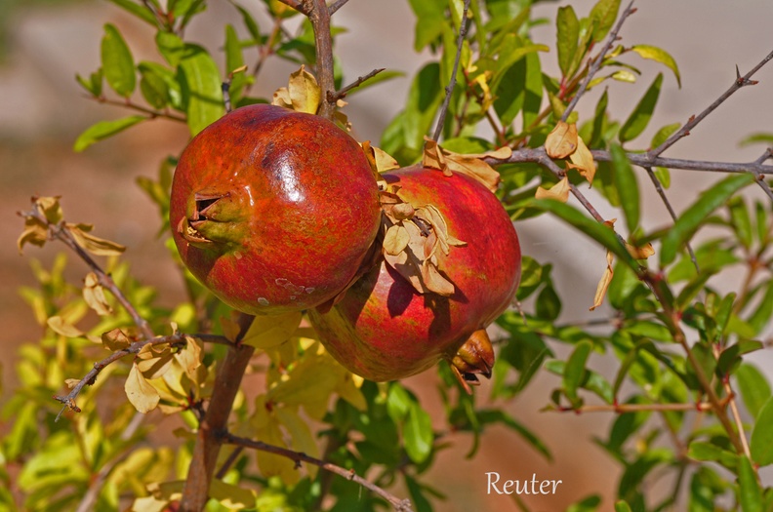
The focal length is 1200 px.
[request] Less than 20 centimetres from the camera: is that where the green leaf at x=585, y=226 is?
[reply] nope
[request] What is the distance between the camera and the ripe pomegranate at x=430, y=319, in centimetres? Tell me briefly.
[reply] Roughly 46.7 centimetres from the viewpoint.
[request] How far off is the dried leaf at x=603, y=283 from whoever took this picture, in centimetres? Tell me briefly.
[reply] Depth: 48.0 centimetres.
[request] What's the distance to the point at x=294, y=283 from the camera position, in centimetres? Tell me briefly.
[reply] 43.8 centimetres.
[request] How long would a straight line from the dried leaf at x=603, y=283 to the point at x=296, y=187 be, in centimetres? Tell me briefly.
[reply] I'd say 13.3 centimetres.
